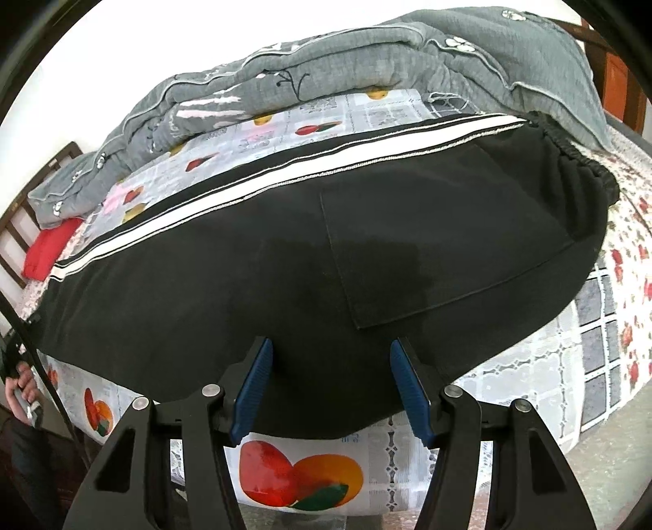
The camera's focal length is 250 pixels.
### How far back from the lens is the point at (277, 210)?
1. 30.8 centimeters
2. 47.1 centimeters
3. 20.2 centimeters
3

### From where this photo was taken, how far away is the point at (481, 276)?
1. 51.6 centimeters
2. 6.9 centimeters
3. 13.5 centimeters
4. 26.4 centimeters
3

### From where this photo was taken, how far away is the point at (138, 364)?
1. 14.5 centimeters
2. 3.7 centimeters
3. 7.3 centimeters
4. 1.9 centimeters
1

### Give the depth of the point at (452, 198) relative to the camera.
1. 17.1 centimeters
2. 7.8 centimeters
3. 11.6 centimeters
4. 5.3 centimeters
1

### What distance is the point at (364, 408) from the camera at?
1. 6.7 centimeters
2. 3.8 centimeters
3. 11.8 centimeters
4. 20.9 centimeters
3

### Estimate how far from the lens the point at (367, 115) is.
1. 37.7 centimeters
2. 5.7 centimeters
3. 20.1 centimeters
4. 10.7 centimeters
1

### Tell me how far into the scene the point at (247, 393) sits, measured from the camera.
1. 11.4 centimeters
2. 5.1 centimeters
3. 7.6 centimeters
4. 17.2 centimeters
3

